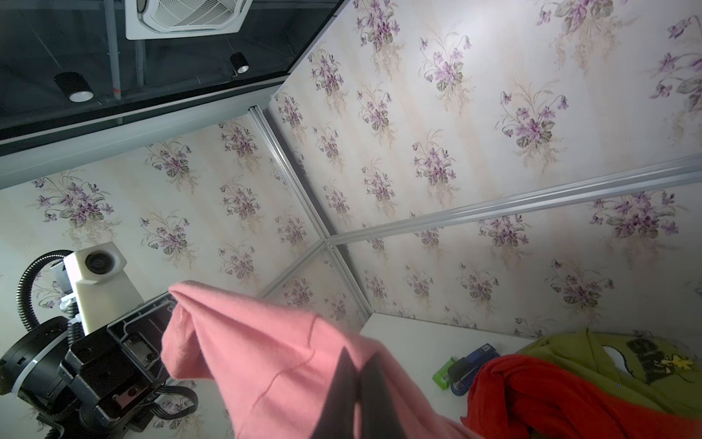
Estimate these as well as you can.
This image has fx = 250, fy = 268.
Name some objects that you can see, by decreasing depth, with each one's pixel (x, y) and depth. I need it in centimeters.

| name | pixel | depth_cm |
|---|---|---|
| black ceiling spotlight | [72, 84] | 186.8 |
| bright green object | [441, 378] | 68.9 |
| dark blue object | [462, 374] | 63.5 |
| red cloth | [510, 394] | 49.9 |

